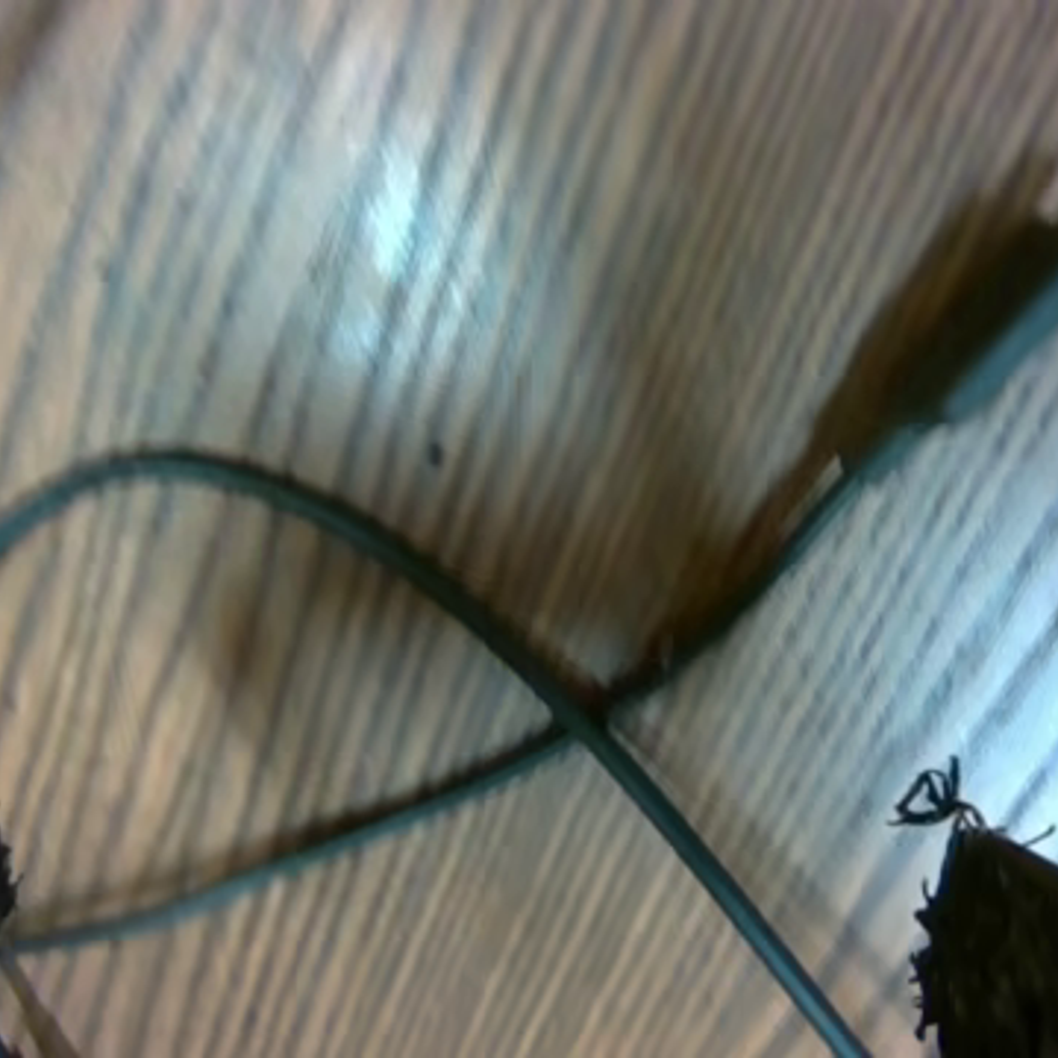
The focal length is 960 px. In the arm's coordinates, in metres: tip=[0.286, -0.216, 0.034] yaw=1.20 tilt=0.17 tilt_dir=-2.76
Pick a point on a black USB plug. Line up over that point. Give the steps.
Black USB plug: pixel (1018, 304)
Going straight down, the gripper lands at: (511, 681)
Gap right in the picture: about 0.058 m
Gap up in the picture: about 0.053 m
Picture right, in the arm's axes = (cos(yaw), sin(yaw)) = (cos(1.20), sin(1.20)) = (0.362, 0.932)
Picture up, in the arm's axes = (-sin(yaw), cos(yaw)) = (-0.932, 0.362)
Move = gap right * picture right + gap up * picture up = 0.058 * (0.362, 0.932) + 0.053 * (-0.932, 0.362) = (-0.028, 0.073) m
Target = tip + move = (0.286, -0.216) + (-0.028, 0.073) = (0.258, -0.143) m
Length of the move = sqrt((-0.028)^2 + 0.073^2) = 0.078 m
Lined up to begin with (within 0.02 m)? 0.078 >= 0.02, so no
